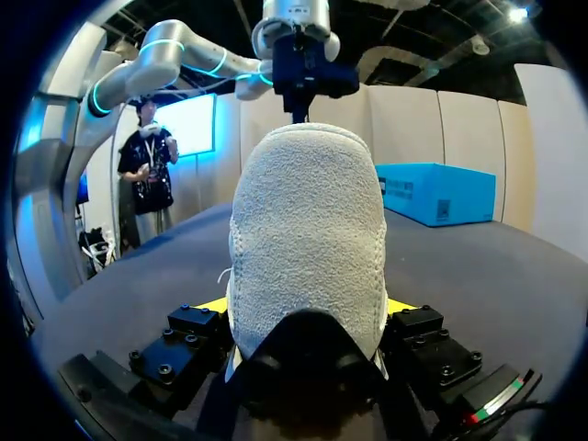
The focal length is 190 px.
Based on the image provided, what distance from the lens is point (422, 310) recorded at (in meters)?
0.078

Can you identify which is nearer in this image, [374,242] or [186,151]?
[374,242]

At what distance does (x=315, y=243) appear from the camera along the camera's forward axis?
0.063 m

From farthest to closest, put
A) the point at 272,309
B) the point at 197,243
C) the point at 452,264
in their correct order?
the point at 197,243, the point at 452,264, the point at 272,309

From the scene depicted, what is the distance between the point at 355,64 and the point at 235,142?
1.904 m

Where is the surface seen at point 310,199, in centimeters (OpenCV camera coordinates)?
(0.1, -0.9, 6.6)

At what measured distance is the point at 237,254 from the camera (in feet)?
0.223

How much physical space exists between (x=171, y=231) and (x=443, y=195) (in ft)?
2.160

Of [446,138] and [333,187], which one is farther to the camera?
[446,138]

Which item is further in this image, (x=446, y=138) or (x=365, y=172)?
(x=446, y=138)

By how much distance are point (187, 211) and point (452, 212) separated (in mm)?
2121

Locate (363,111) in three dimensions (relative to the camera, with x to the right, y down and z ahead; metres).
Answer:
(0.571, -1.157, 1.649)

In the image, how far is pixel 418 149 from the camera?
63.80 inches

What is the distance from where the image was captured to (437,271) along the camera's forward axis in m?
0.194

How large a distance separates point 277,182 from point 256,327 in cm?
5.3

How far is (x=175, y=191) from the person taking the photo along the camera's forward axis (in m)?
1.667

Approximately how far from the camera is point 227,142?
175.4 cm

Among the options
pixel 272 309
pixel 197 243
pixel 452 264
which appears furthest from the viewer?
pixel 197 243

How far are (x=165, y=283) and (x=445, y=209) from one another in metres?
0.529

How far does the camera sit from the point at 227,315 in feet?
0.293

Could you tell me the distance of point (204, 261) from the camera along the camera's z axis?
24.8cm

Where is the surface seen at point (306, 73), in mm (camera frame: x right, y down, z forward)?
(0, -179, 175)

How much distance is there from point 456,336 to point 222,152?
2110mm
